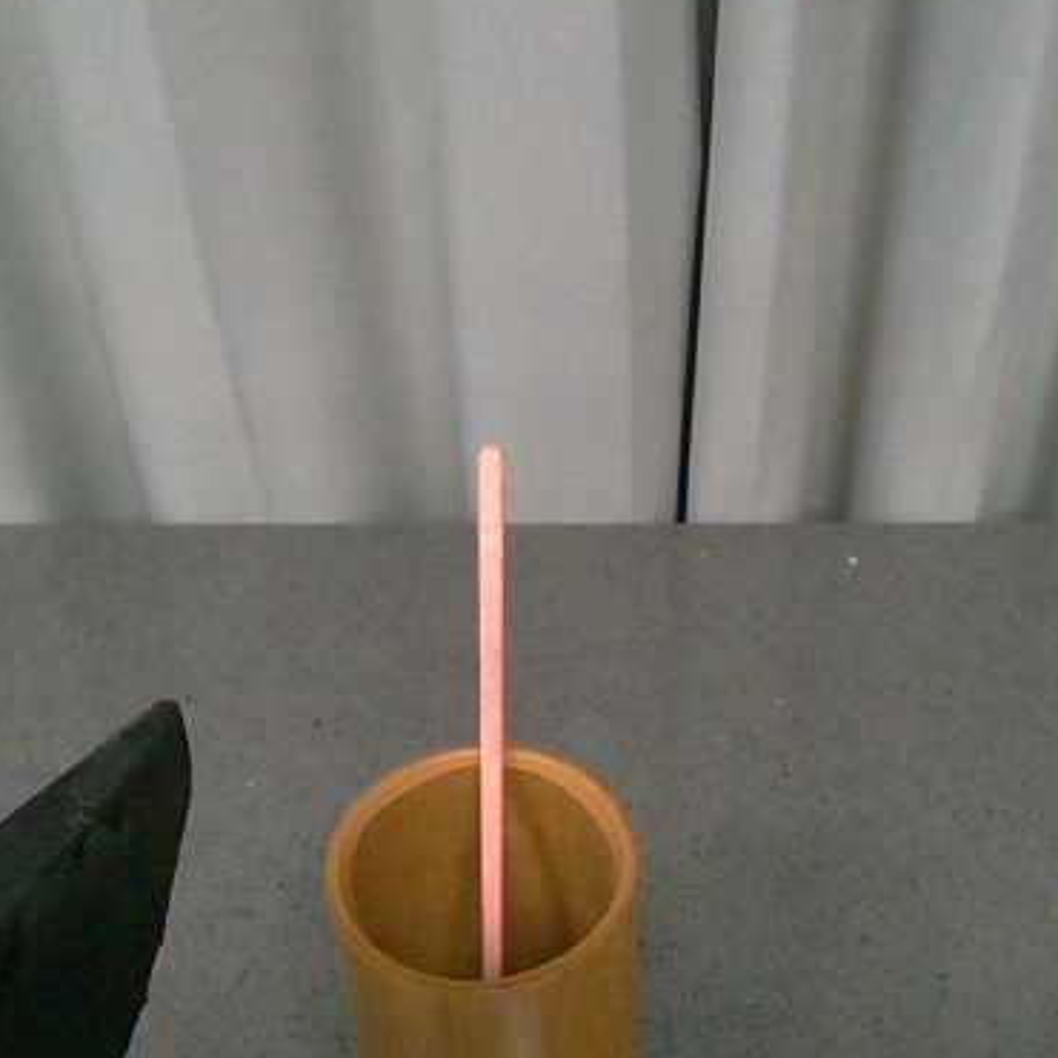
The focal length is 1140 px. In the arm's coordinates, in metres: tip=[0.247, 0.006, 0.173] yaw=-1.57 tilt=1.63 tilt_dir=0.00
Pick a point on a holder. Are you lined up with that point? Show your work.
Holder: at (484, 1007)
Spot straight below the gripper: below the picture
Gap right in the picture: about -0.026 m
Gap up in the picture: about 0.096 m
Picture right, in the arm's axes = (cos(yaw), sin(yaw)) = (cos(-1.57), sin(-1.57)) = (0.001, -1.000)
Picture up, in the arm's axes = (-sin(yaw), cos(yaw)) = (1.000, 0.001)
Move = gap right * picture right + gap up * picture up = -0.026 * (0.001, -1.000) + 0.096 * (1.000, 0.001) = (0.096, 0.026) m
New position = tip + move = (0.247, 0.006) + (0.096, 0.026) = (0.343, 0.032) m
Distance to move = sqrt(0.096^2 + 0.026^2) = 0.099 m
Lined up (within 0.02 m)? 0.099 >= 0.02, so no
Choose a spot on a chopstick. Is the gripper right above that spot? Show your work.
Chopstick: at (490, 667)
Spot straight below the gripper: below the picture
Gap right in the picture: about -0.026 m
Gap up in the picture: about 0.177 m
Picture right, in the arm's axes = (cos(yaw), sin(yaw)) = (cos(-1.57), sin(-1.57)) = (0.001, -1.000)
Picture up, in the arm's axes = (-sin(yaw), cos(yaw)) = (1.000, 0.001)
Move = gap right * picture right + gap up * picture up = -0.026 * (0.001, -1.000) + 0.177 * (1.000, 0.001) = (0.177, 0.026) m
New position = tip + move = (0.247, 0.006) + (0.177, 0.026) = (0.424, 0.032) m
Distance to move = sqrt(0.177^2 + 0.026^2) = 0.179 m
Lined up (within 0.02 m)? 0.179 >= 0.02, so no
